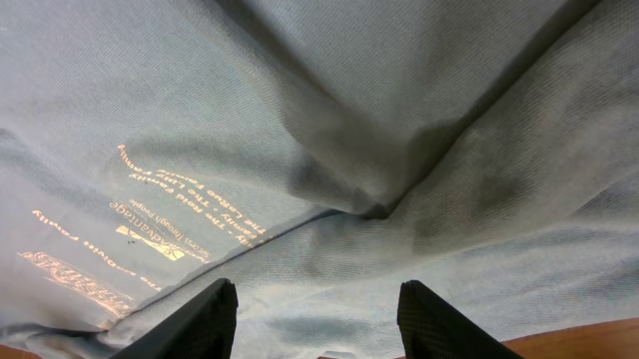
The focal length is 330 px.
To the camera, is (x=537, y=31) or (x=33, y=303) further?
(x=33, y=303)

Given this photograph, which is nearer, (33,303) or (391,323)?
(391,323)

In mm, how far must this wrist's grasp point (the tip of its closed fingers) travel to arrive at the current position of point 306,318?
128

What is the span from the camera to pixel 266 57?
101mm

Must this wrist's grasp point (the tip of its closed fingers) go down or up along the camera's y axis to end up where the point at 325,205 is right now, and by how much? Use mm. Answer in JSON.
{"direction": "up", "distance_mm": 23}

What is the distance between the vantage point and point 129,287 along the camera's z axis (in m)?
0.255

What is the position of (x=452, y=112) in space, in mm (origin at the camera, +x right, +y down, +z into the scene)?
(44, -21, 104)

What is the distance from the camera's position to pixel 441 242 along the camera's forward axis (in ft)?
0.375

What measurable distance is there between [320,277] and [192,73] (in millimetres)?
103

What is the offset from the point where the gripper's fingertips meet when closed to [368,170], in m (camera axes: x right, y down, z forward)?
(0.019, -0.038, 0.023)

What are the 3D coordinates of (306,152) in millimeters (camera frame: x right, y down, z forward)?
(-4, -10, 127)

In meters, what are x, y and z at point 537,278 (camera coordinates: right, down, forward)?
(0.096, 0.044, 0.140)

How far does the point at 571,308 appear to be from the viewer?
14.6 centimetres

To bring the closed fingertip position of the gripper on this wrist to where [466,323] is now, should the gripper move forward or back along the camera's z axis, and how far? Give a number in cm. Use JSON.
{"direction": "back", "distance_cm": 2.9}

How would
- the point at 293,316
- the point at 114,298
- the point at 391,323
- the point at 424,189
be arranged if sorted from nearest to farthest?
the point at 424,189
the point at 391,323
the point at 293,316
the point at 114,298

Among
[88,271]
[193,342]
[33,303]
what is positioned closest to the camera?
[193,342]

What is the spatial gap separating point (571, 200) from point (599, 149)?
1.8 centimetres

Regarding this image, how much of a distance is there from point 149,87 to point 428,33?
0.105 metres

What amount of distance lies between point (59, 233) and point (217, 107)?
188 millimetres

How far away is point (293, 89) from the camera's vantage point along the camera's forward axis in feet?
0.354

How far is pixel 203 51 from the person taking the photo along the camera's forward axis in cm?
11.3

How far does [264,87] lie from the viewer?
10.9 cm

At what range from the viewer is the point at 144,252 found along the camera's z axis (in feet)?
0.698

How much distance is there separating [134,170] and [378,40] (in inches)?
5.26

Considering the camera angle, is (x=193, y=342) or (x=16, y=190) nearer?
(x=193, y=342)

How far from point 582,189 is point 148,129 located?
16.3cm

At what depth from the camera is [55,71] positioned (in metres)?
0.135
